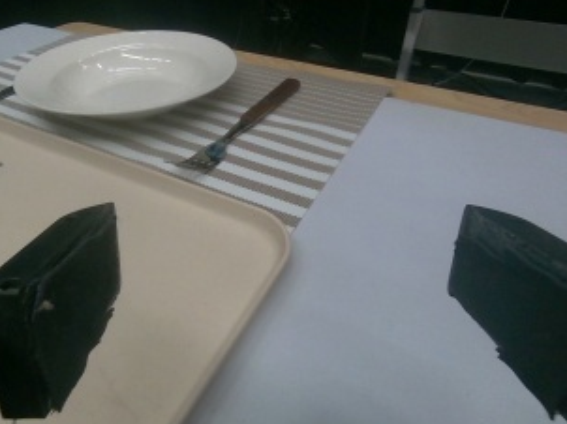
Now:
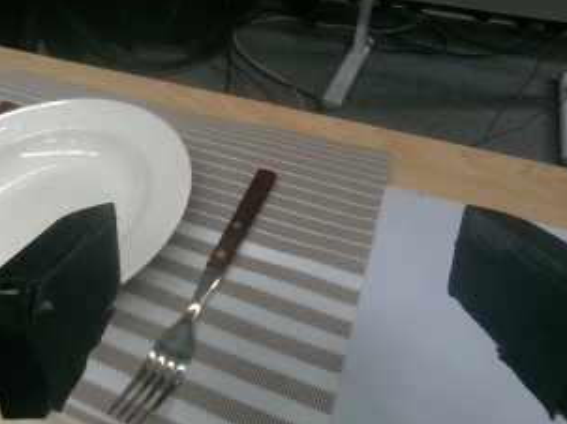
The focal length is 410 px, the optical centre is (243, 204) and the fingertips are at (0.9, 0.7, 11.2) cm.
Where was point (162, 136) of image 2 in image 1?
[218, 49]
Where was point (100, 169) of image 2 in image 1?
[170, 69]
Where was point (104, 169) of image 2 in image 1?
[173, 69]
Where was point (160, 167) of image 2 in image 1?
[212, 63]
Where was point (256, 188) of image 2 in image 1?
[283, 88]
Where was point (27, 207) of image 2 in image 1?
[121, 82]
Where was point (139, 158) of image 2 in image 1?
[200, 61]
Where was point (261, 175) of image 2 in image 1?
[288, 82]
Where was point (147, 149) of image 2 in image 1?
[206, 56]
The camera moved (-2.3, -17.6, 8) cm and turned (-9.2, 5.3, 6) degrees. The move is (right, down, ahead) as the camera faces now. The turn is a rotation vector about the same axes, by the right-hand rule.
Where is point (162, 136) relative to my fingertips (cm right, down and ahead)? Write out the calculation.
Match in image 1: (218, 49)
Lens distortion: small
Corrected for the turn = (218, 49) rotated by (9.2, -5.3, -6) degrees = (155, -28)
Disparity in y = -28 - 136 = -164 px
Pixels from centre = -28 - 204 = -232 px
Depth = (focal length · move down - pixels from centre · move ahead) / disparity = (410 · (-17.6) - (-232) · 8) / (-164) = (-7216 - (-1856)) / (-164) = -5360 / (-164) = 32.7 cm
Right of the camera = (x - centre x) · depth / focal length = (162 - 243) · 32.7 / 410 = -6.5 cm
Down from the camera = (y - centre y) · depth / focal length = (136 - 204) · 32.7 / 410 = -5.4 cm
Offset = (right, down, depth) - fingertips = (-6.5, -5.4, 32.7) - (0.9, 0.7, 11.2) = (-7.4, -6.1, 21.5) cm
Would closing now pinch that exact spot? no
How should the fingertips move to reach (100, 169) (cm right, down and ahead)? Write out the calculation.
Match in image 1: (170, 69)
Lens distortion: small
Corrected for the turn = (170, 69) rotated by (9.2, -5.3, -6) degrees = (105, -1)
Disparity in y = -1 - 169 = -170 px
Pixels from centre = -1 - 204 = -205 px
Depth = (focal length · move down - pixels from centre · move ahead) / disparity = (410 · (-17.6) - (-205) · 8) / (-170) = (-7216 - (-1640)) / (-170) = -5576 / (-170) = 32.8 cm
Right of the camera = (x - centre x) · depth / focal length = (100 - 243) · 32.8 / 410 = -11.4 cm
Down from the camera = (y - centre y) · depth / focal length = (169 - 204) · 32.8 / 410 = -2.8 cm
Offset = (right, down, depth) - fingertips = (-11.4, -2.8, 32.8) - (0.9, 0.7, 11.2) = (-12.3, -3.5, 21.6) cm
Would closing now pinch that exact spot? no
